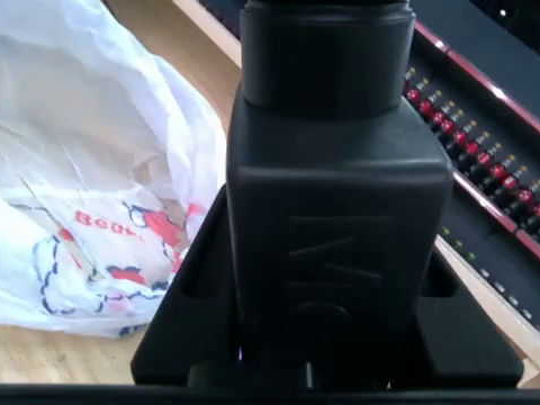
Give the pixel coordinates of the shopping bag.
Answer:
[55,225]

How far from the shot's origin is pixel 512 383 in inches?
2.47

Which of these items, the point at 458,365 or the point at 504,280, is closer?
the point at 458,365

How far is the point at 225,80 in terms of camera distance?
1.916ft

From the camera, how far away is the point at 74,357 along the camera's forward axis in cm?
21.5

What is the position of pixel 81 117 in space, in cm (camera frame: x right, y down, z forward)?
(-19.5, -8.8, 38.2)

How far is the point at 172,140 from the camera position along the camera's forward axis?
1.293 feet

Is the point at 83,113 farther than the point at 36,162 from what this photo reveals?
Yes

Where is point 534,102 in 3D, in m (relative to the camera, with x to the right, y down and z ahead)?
(1.276, -0.480, 1.722)

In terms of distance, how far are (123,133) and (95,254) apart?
173 millimetres

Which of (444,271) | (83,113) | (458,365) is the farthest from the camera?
(83,113)

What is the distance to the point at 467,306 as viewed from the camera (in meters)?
0.077

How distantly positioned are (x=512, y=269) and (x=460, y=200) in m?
0.394

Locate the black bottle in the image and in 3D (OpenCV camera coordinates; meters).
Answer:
(335,225), at (0.011, 0.004, 0.060)

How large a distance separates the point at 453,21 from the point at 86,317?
7.258 feet

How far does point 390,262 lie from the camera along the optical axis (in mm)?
62

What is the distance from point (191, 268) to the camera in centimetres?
8.6

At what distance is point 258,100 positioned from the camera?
0.217 feet

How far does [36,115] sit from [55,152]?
0.140 ft
